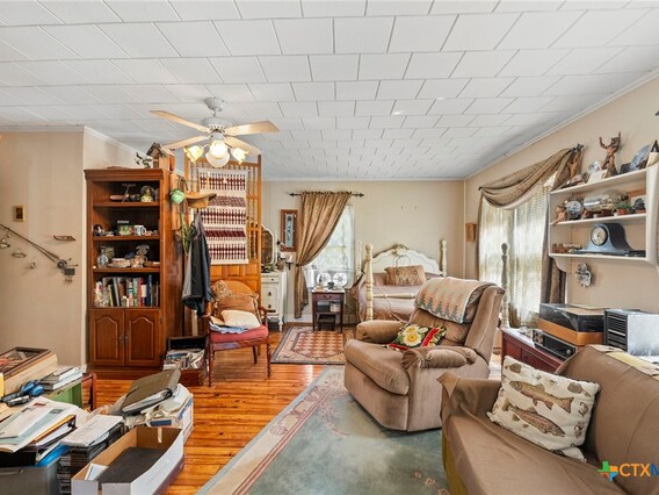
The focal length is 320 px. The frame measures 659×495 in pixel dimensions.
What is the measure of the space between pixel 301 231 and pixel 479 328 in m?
3.81

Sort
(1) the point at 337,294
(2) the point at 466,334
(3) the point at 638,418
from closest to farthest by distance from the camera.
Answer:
(3) the point at 638,418, (2) the point at 466,334, (1) the point at 337,294

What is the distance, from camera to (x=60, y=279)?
3310mm

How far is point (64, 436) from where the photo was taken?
166 cm

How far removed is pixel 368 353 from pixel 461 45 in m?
2.25

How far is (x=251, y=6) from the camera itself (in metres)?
1.62

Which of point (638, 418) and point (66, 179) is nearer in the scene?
point (638, 418)

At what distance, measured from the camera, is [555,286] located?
3.13 meters

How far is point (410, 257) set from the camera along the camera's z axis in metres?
5.70

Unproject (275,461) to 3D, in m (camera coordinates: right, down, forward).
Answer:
(-0.34, 1.36, 2.01)

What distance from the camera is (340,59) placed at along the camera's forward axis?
2091 millimetres

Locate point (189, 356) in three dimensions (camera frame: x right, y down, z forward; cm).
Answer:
(-141, 109, 317)

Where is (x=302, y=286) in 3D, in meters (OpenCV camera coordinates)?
(-0.50, 0.71, 5.75)

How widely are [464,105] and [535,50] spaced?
2.56 feet

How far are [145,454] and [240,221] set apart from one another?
2736 millimetres

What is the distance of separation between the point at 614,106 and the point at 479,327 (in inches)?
83.4

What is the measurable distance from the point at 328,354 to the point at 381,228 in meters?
2.69

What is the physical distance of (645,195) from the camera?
2.18 m

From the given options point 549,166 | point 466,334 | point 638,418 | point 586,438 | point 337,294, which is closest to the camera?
point 638,418

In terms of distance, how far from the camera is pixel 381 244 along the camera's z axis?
5828 millimetres

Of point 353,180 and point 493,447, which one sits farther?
point 353,180

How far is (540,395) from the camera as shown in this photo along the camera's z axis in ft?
5.14

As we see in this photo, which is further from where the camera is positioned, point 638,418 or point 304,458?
point 304,458
